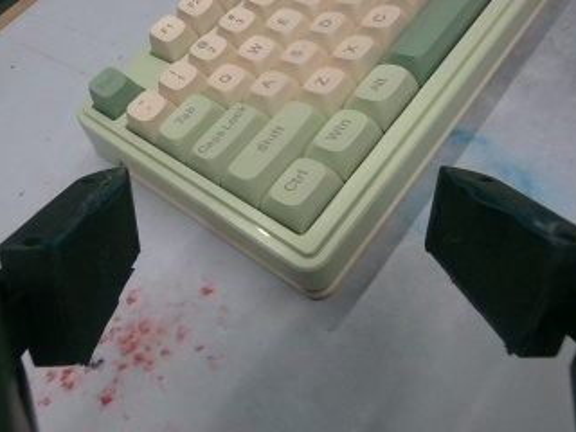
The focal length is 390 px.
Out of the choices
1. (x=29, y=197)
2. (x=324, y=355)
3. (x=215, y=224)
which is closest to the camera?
(x=324, y=355)

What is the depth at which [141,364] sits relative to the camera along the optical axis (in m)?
0.134

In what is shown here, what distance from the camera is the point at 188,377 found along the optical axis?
128mm

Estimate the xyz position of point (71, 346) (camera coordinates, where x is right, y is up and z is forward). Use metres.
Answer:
(-0.041, -0.025, 0.071)

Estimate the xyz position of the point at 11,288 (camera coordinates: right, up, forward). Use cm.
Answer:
(-5.0, -1.3, 6.7)

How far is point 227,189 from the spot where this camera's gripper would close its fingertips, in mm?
35

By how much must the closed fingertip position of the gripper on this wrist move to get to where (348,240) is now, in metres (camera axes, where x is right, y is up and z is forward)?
(0.021, -0.012, 0.015)

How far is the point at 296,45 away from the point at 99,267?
11.8 cm

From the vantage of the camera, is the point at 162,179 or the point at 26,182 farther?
the point at 26,182

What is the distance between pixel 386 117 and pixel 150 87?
105 mm

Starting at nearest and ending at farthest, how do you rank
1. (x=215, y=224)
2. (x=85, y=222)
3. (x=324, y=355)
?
1. (x=85, y=222)
2. (x=324, y=355)
3. (x=215, y=224)

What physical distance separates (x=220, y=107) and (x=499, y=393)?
13.0 cm

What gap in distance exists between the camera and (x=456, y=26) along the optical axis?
14.7 centimetres

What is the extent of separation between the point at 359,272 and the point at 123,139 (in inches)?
4.30

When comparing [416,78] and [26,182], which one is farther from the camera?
[26,182]

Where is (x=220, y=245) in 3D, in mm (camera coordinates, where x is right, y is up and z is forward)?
(-27, -12, 153)

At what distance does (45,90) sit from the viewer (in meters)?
0.251

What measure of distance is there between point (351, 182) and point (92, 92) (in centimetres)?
11.9

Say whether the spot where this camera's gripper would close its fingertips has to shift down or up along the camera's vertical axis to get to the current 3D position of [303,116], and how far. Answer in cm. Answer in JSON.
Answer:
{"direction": "up", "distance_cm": 3.0}

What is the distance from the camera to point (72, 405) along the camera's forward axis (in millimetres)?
132

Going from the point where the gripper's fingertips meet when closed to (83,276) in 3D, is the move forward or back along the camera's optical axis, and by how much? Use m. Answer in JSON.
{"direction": "back", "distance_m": 0.033}

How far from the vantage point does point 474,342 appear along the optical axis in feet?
0.376

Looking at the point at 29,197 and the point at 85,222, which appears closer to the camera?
the point at 85,222

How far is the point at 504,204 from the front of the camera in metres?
0.082

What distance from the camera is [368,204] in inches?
4.89

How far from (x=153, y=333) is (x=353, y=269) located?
7.6cm

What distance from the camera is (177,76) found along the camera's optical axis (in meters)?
0.159
